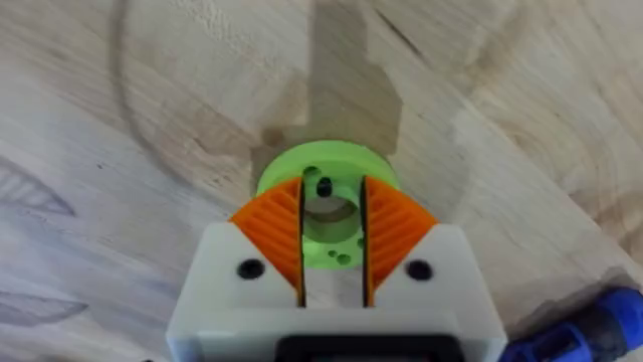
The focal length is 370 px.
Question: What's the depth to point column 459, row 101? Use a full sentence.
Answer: From where the picture was taken, point column 459, row 101 is about 19.7cm away.

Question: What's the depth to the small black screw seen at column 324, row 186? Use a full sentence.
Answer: From where the picture was taken, the small black screw seen at column 324, row 186 is about 20.2cm away.

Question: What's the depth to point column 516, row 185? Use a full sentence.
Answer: From where the picture was taken, point column 516, row 185 is about 22.9cm away.

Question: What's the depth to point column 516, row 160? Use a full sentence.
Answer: From where the picture was taken, point column 516, row 160 is about 21.9cm away.

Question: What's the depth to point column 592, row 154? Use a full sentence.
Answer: From where the picture was taken, point column 592, row 154 is about 21.8cm away.

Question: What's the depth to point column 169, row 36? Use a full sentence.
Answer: From where the picture was taken, point column 169, row 36 is about 17.6cm away.

